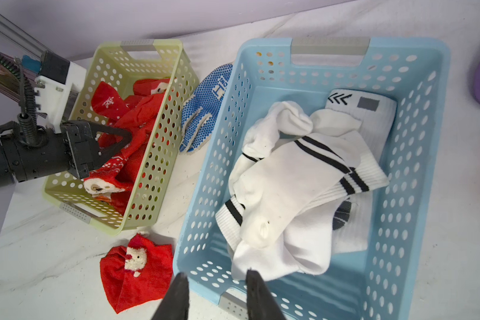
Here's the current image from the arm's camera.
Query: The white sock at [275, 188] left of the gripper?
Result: nope
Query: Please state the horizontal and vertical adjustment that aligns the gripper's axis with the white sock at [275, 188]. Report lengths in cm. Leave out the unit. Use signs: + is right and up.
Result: (6.5, -3.1)
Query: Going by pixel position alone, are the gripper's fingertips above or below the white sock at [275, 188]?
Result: below
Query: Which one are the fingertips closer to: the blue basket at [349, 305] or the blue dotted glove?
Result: blue basket
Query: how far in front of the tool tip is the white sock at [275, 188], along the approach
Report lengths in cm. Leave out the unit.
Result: 12.8
